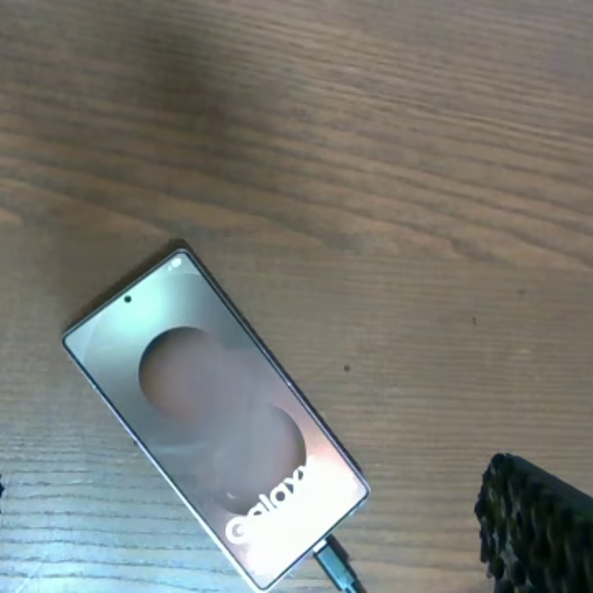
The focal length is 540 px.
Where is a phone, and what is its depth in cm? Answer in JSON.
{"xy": [182, 369], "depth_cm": 27.3}
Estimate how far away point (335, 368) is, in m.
0.296
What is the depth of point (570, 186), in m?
0.346
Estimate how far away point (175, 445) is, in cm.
27.1
